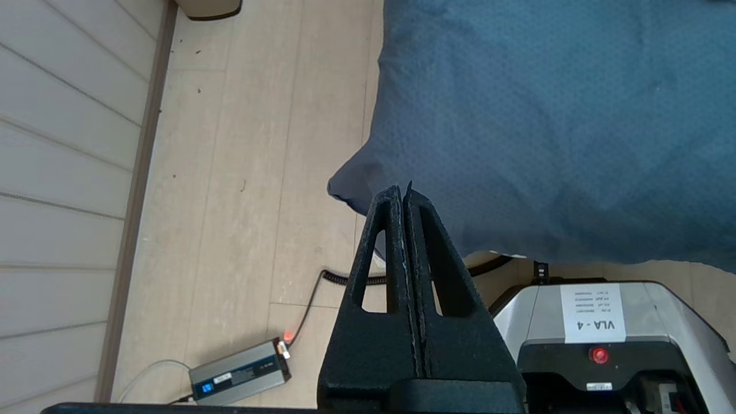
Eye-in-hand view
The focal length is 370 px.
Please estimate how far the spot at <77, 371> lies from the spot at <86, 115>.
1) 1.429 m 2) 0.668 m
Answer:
2
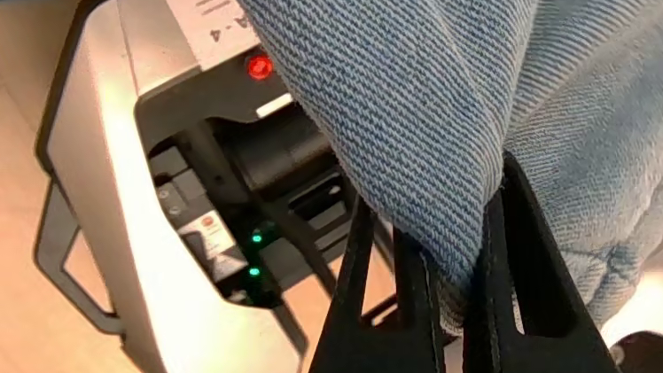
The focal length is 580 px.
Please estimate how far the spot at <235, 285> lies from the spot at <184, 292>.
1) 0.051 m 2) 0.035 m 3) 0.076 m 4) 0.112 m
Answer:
3
